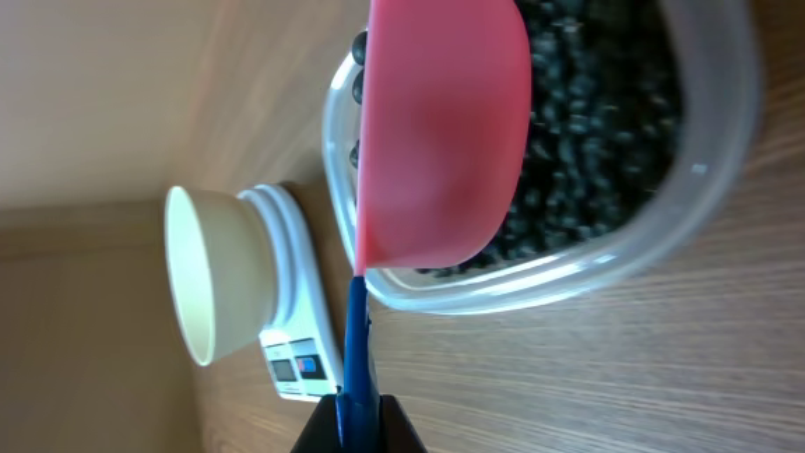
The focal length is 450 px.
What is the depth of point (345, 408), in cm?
7.7
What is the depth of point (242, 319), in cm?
37.9
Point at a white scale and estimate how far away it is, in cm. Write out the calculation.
Pixel: (302, 357)
Opposite edges: (259, 186), (313, 401)
Span in pixels = √((313 − 259)² + (401 − 186)²) = 222 px
Actual span ≈ 21.0 cm
Depth = focal length × actual span ÷ span in pixels = 450 × 21.0 ÷ 222 = 42.6 cm
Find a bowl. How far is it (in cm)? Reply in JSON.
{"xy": [709, 25], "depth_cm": 9.9}
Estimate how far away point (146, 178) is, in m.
1.01
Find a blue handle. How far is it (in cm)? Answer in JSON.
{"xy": [358, 397], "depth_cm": 7.8}
